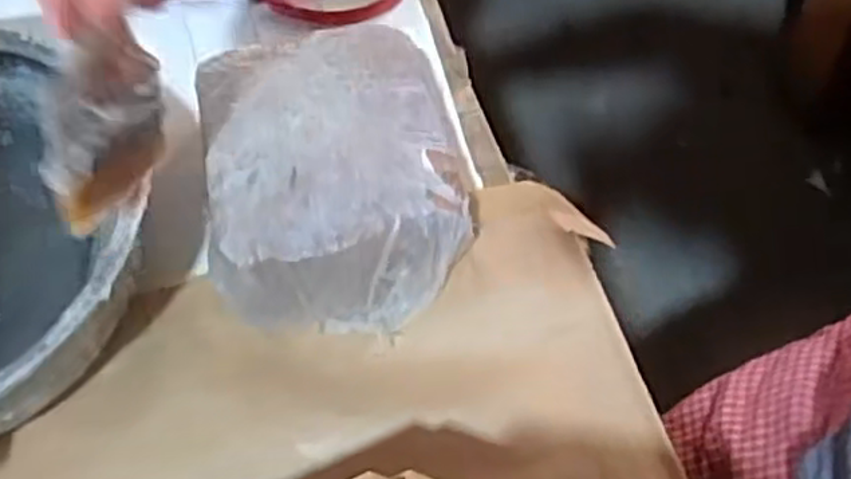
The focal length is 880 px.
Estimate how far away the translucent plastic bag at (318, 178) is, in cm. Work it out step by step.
Endpoints: (338, 29), (338, 332)
Actual size ≈ 15.4 cm
Size in pixels = 332 - 29 = 303 px
Depth = focal length × actual size / size in pixels = 880 × 15.4 / 303 = 44.7 cm
